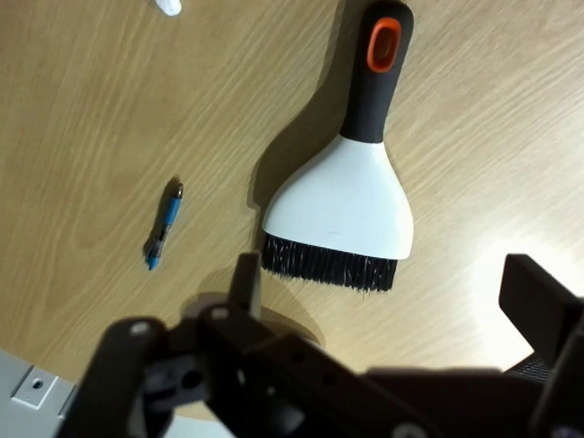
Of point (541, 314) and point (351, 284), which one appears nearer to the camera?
point (541, 314)

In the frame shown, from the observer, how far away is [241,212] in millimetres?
468

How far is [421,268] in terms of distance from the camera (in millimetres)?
477

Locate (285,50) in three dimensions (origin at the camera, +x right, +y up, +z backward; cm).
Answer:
(-0.5, 13.5, -35.8)

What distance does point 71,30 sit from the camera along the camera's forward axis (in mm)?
377

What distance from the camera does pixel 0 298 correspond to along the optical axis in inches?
25.00

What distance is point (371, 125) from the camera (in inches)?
13.77

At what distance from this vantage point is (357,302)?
52.5 centimetres

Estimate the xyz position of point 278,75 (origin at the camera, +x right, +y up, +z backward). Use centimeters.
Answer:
(-1.1, 12.0, -37.1)

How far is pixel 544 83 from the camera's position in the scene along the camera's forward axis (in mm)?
343

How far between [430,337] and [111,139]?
42.7 cm

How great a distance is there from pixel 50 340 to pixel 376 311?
496mm

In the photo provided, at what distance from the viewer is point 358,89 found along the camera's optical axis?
33.8cm

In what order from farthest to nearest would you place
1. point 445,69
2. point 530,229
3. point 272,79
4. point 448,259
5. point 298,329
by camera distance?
1. point 298,329
2. point 448,259
3. point 530,229
4. point 272,79
5. point 445,69

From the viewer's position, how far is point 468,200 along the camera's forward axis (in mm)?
415

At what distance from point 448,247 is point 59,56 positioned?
405mm

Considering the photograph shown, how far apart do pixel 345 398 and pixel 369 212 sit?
0.359 m

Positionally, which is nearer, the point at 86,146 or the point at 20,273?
the point at 86,146

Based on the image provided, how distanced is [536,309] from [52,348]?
0.734 metres

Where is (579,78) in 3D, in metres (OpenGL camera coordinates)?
(0.218, 0.107, -0.337)

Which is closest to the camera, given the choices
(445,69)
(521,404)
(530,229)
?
(521,404)

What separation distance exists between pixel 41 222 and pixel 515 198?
513 millimetres

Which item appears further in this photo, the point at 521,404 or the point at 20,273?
the point at 20,273
